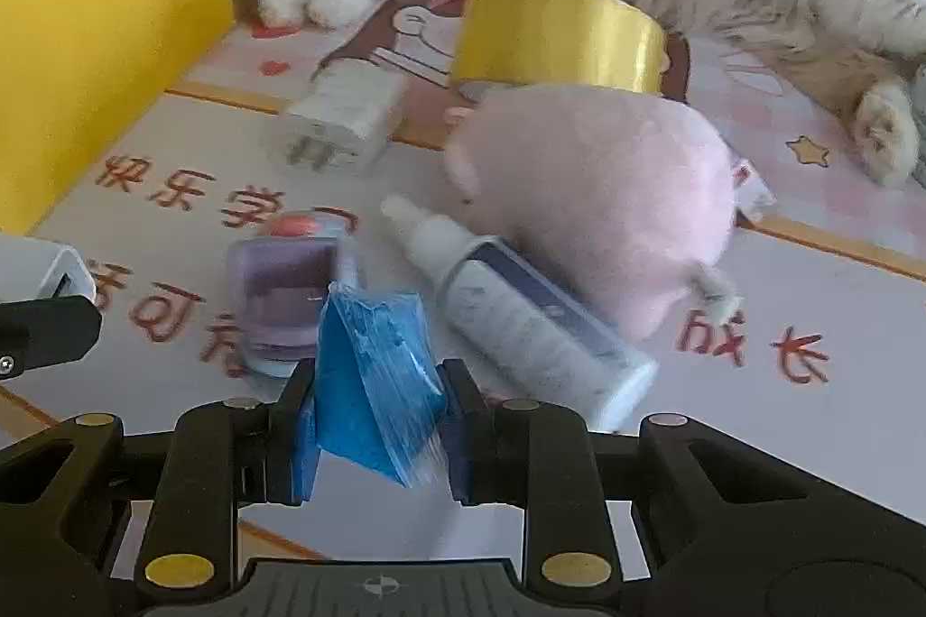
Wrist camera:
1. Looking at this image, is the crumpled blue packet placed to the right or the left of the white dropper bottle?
left
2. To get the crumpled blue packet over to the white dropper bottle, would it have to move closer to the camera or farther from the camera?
farther
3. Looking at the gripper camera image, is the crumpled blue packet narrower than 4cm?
yes
